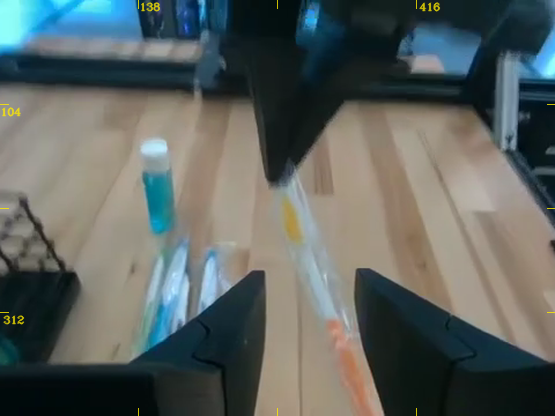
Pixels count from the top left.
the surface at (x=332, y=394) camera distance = 262 millimetres
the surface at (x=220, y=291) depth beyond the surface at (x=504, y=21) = 171 millimetres
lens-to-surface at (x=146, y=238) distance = 358 millimetres
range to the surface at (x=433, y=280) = 335 millimetres
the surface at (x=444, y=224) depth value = 387 millimetres
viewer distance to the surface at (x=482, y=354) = 59 millimetres
